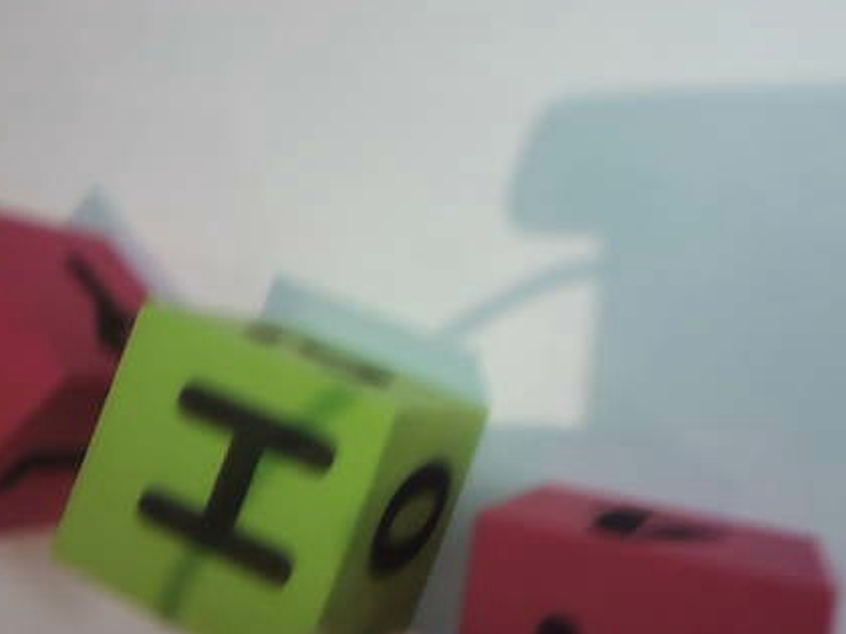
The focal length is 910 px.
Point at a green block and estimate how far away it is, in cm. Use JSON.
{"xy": [268, 484], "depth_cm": 15.0}
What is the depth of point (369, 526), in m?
0.151
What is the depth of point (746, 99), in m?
0.182
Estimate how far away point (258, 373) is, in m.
0.152
